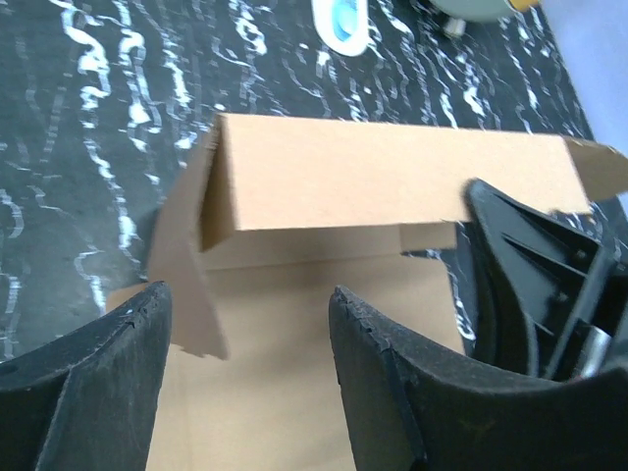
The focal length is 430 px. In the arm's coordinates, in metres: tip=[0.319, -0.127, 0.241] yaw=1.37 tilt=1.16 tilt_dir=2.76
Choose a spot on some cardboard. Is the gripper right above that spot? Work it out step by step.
Cardboard: at (304, 198)
Where the gripper would land: (201, 304)
Error right in the image ~ 0.046 m
Error up in the image ~ 0.052 m
Image right, in the arm's axes = (cos(yaw), sin(yaw)) = (cos(1.37), sin(1.37)) = (0.199, 0.980)
Image up, in the arm's axes = (-sin(yaw), cos(yaw)) = (-0.980, 0.199)
Move = error right * image right + error up * image up = 0.046 * (0.199, 0.980) + 0.052 * (-0.980, 0.199) = (-0.042, 0.055) m
New position = tip + move = (0.319, -0.127) + (-0.042, 0.055) = (0.277, -0.072) m
Distance to move = sqrt((-0.042)**2 + 0.055**2) = 0.069 m
Lined up (within 0.02 m)? 0.069 >= 0.02, so no
